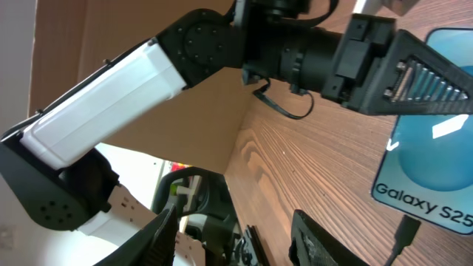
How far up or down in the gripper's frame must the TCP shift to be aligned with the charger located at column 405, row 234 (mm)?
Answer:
The gripper should go 103mm down.
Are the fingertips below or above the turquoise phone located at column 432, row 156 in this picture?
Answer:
The fingertips appear below the turquoise phone located at column 432, row 156 in the picture.
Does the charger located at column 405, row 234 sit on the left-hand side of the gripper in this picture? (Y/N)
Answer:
N.
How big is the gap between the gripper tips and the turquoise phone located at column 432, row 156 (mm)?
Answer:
176mm from the fingertips.
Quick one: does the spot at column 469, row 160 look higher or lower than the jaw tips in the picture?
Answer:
In the picture, the spot at column 469, row 160 appears higher than the jaw tips.
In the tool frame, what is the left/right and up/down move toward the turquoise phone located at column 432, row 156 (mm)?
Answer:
Move 151mm to the right and 21mm down.
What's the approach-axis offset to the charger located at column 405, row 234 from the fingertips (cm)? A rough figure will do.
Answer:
Around 9cm to go.
